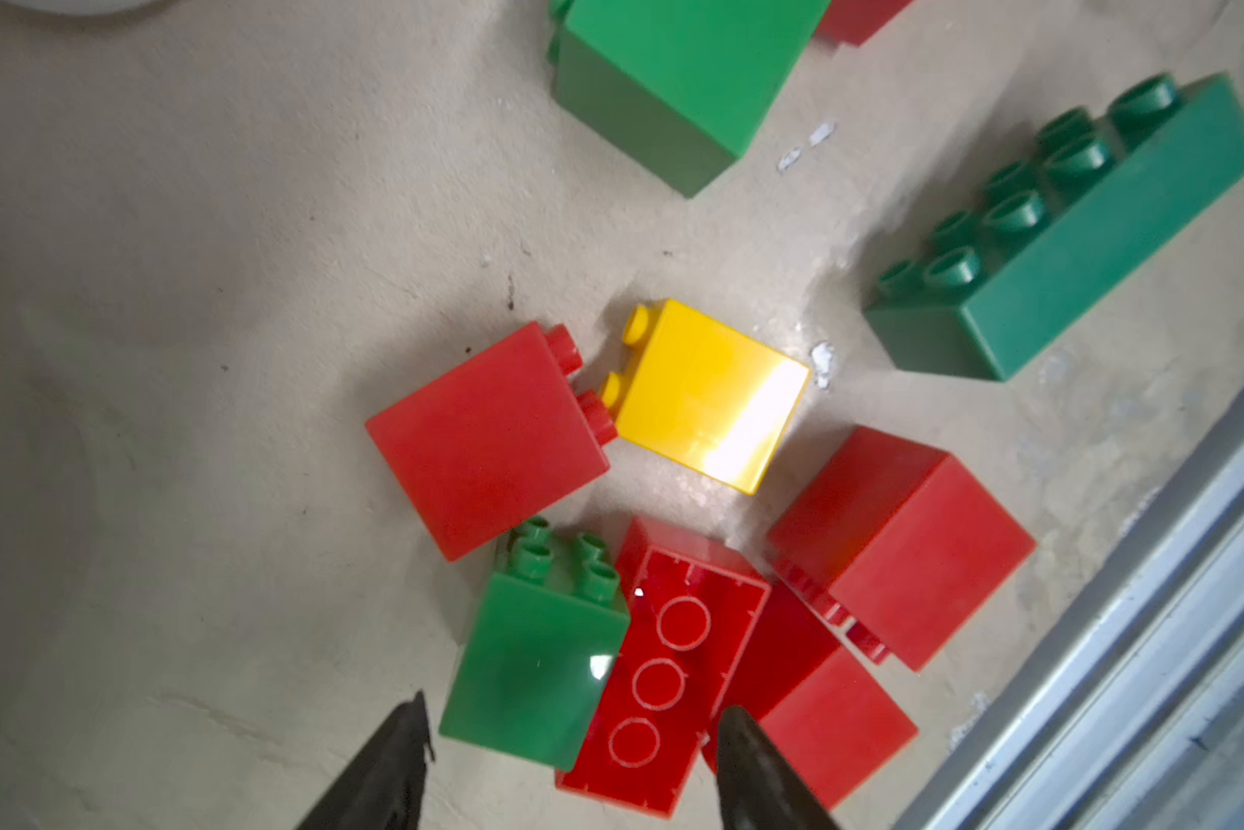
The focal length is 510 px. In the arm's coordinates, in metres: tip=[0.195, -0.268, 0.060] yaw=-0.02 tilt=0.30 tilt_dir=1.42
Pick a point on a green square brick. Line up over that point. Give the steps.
Green square brick: at (536, 666)
Where the gripper would land: (566, 666)
Error right in the picture ≈ -0.007 m
Error up in the picture ≈ 0.001 m
Picture right, in the arm's axes = (cos(yaw), sin(yaw)) = (cos(-0.02), sin(-0.02)) = (1.000, -0.020)
Picture up, in the arm's axes = (-sin(yaw), cos(yaw)) = (0.020, 1.000)
Move = error right × picture right + error up × picture up = -0.007 × (1.000, -0.020) + 0.001 × (0.020, 1.000) = (-0.007, 0.001) m
Goal = tip + move = (0.195, -0.268) + (-0.007, 0.001) = (0.188, -0.267) m
Distance to move = √((-0.007)² + 0.001²) = 0.007 m
Lined up to begin with (within 0.02 m)? 0.007 < 0.02, so yes
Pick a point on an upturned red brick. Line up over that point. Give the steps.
Upturned red brick: at (662, 674)
Where the gripper would land: (566, 666)
Error right in the picture ≈ 0.025 m
Error up in the picture ≈ -0.010 m
Picture right, in the arm's axes = (cos(yaw), sin(yaw)) = (cos(-0.02), sin(-0.02)) = (1.000, -0.020)
Picture up, in the arm's axes = (-sin(yaw), cos(yaw)) = (0.020, 1.000)
Move = error right × picture right + error up × picture up = 0.025 × (1.000, -0.020) + (-0.010) × (0.020, 1.000) = (0.025, -0.011) m
Goal = tip + move = (0.195, -0.268) + (0.025, -0.011) = (0.220, -0.279) m
Distance to move = √(0.025² + (-0.011)²) = 0.027 m
Lined up to begin with (within 0.02 m)? 0.027 ≥ 0.02, so no
